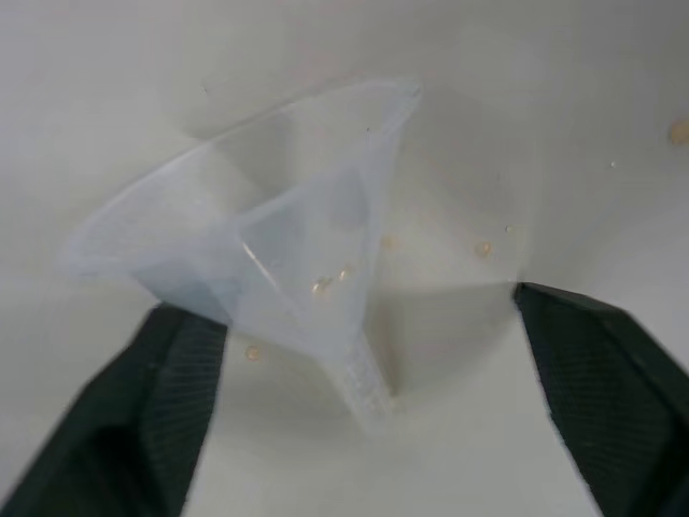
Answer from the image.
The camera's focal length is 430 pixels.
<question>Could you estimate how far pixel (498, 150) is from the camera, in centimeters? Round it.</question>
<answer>The camera is separated from pixel (498, 150) by 9 centimeters.</answer>
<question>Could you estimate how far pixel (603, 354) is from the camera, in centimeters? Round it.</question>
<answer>The camera is separated from pixel (603, 354) by 7 centimeters.</answer>
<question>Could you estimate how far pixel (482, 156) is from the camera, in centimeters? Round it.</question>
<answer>The camera is separated from pixel (482, 156) by 9 centimeters.</answer>
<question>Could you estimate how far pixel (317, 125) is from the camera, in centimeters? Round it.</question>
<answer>The camera is separated from pixel (317, 125) by 9 centimeters.</answer>
